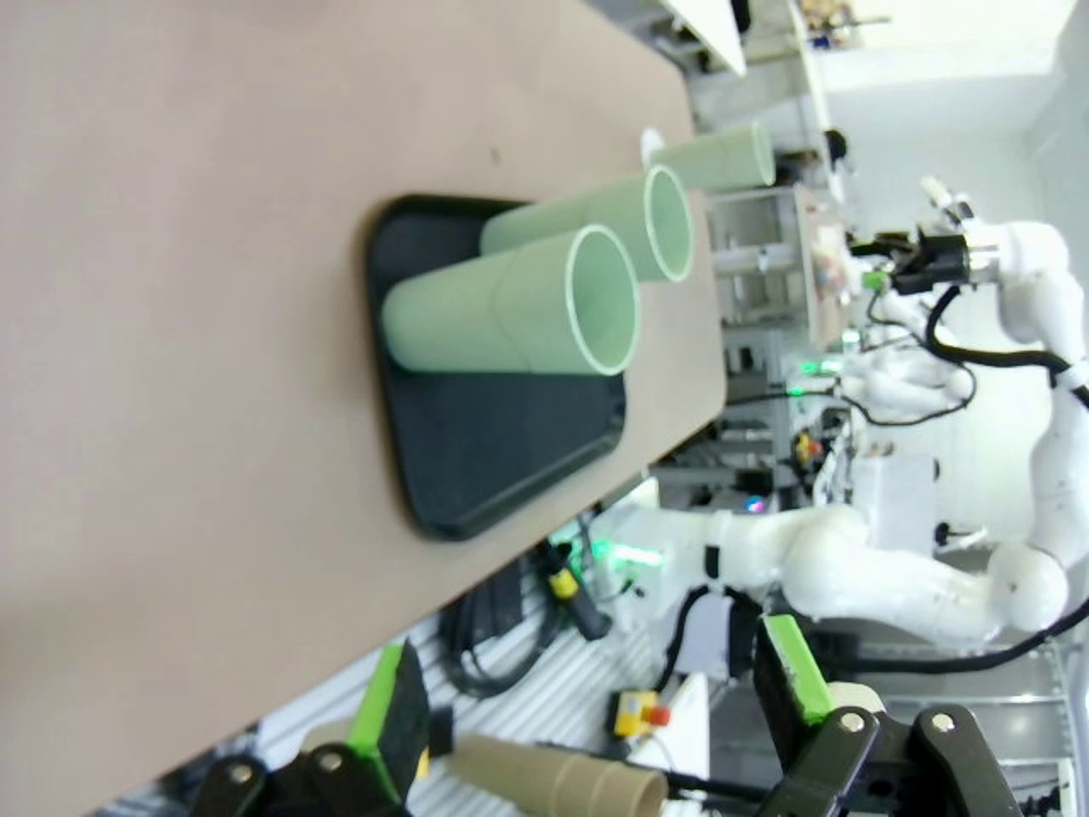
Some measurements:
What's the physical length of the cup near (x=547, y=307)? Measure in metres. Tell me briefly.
Roughly 0.168 m at its longest.
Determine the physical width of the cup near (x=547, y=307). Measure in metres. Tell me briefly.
The cup near (x=547, y=307): about 0.073 m.
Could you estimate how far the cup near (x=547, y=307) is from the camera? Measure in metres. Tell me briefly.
0.326 m or so.
